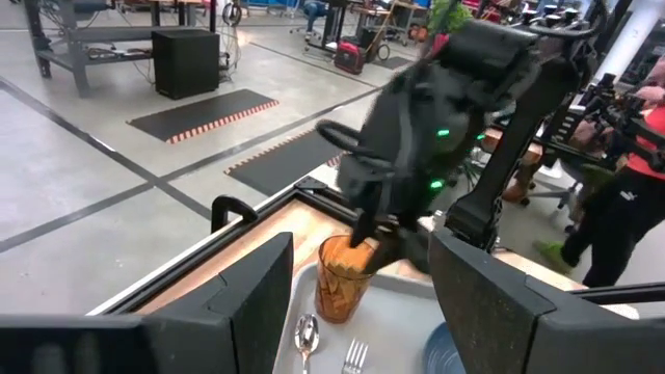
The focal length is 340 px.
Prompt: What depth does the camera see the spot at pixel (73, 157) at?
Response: About 2.20 m.

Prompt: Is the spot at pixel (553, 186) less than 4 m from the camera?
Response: Yes.

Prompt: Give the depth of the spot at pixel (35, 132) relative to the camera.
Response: About 2.36 m.

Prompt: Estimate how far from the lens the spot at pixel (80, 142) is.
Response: About 2.37 m.

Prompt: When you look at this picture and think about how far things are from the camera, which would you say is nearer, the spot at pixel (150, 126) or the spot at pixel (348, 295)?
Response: The spot at pixel (348, 295).

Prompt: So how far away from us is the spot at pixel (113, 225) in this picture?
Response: About 1.78 m.

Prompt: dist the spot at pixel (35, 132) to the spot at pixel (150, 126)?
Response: About 0.73 m.

